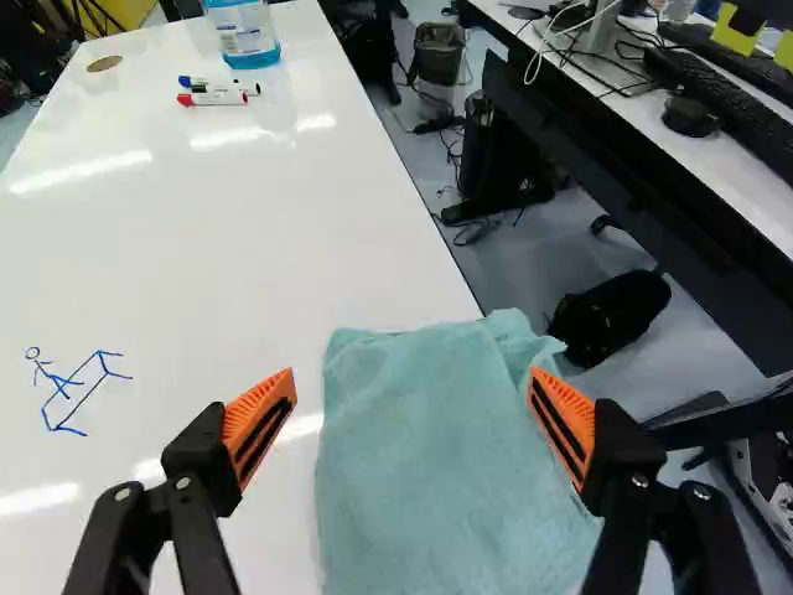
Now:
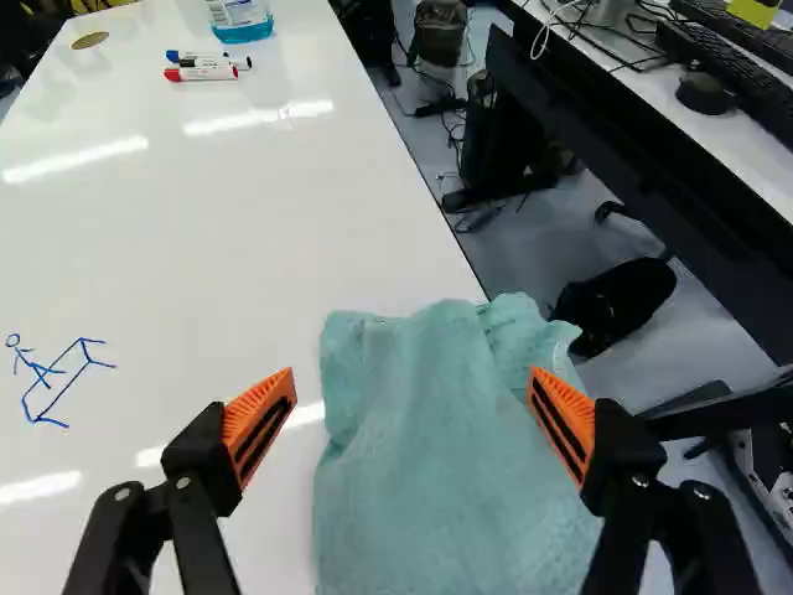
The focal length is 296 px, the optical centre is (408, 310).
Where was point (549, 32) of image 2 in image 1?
[541, 59]
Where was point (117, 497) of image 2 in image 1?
on the gripper
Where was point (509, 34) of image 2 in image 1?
[504, 59]
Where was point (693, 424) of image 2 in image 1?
[691, 435]
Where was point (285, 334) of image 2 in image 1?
[292, 347]
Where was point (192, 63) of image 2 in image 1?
[204, 89]
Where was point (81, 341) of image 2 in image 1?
[98, 354]
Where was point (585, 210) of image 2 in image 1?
[581, 223]
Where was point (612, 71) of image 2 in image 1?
[601, 96]
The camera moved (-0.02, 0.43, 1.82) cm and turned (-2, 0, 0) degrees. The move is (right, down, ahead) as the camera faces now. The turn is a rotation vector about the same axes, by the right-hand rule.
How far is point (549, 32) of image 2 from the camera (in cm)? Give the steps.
Match in image 1: (541, 59)
Lens distortion: small
With the camera's turn undone = (541, 59) rotated by (2, 0, 0) degrees = (545, 41)
Parallax in y = 41 − 32 = 9 px, too small to triangulate
Depth by eye ≈ 55.0 cm
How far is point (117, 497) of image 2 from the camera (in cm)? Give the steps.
Match in image 1: it moves with the camera, so can't triangulate
Depth by eye ≈ 9.7 cm
